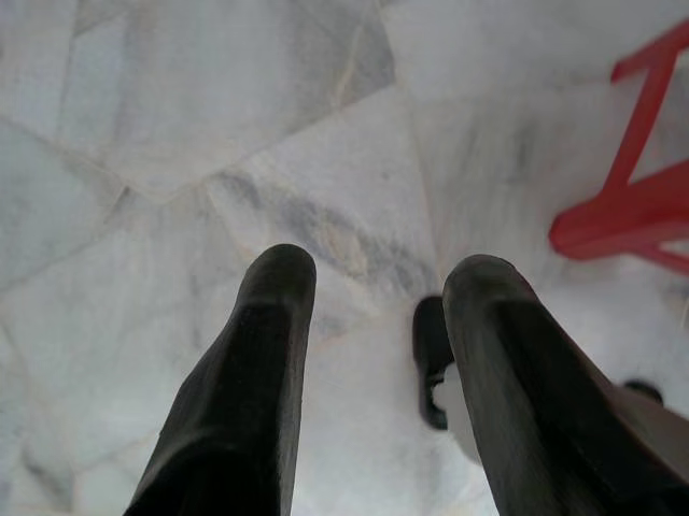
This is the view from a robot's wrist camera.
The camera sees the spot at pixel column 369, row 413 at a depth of 64.0 centimeters.
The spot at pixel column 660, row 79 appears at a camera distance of 54.6 centimeters.
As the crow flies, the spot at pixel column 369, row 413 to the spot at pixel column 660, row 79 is 59.0 centimeters.
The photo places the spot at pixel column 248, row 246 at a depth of 67.4 centimeters.
